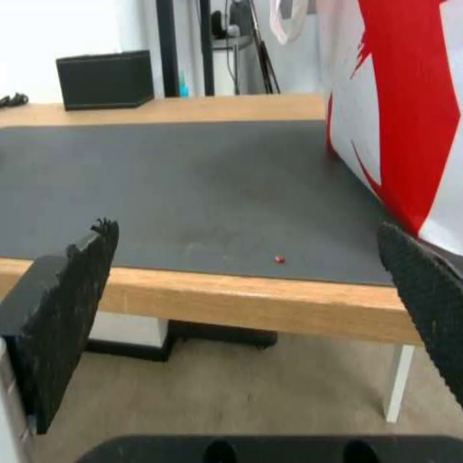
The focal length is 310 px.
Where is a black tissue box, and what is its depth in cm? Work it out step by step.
Location: (117, 79)
Edges: (60, 85), (151, 77)
Span in pixels = sqrt((151 - 60)^2 + (85 - 77)^2) = 91 px
Real span: about 22.8 cm
Distance = focal length * real span / span in pixels = 310 * 22.8 / 91 = 77.7 cm
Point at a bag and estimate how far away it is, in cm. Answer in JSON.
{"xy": [427, 78], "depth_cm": 19.2}
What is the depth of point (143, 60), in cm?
80.9
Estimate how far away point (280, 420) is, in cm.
102.7
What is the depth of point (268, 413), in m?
1.048
